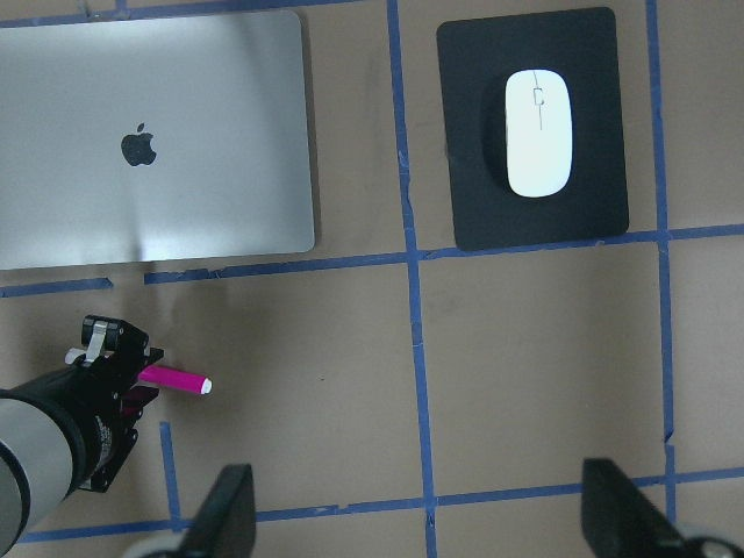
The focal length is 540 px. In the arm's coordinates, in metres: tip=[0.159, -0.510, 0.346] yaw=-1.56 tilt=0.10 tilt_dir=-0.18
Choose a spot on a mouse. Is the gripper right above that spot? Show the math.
Mouse: at (536, 99)
Spot straight below the gripper: (382, 334)
Gap right in the image ~ 0.139 m
Gap up in the image ~ 0.209 m
Image right, in the arm's axes = (cos(yaw), sin(yaw)) = (cos(-1.56), sin(-1.56)) = (0.011, -1.000)
Image up, in the arm's axes = (-sin(yaw), cos(yaw)) = (1.000, 0.011)
Move = gap right * image right + gap up * image up = 0.139 * (0.011, -1.000) + 0.209 * (1.000, 0.011) = (0.211, -0.137) m
New position = tip + move = (0.159, -0.510) + (0.211, -0.137) = (0.370, -0.647) m
Distance to move = sqrt(0.211**2 + (-0.137)**2) = 0.252 m
Lined up (within 0.02 m)? 0.252 >= 0.02, so no
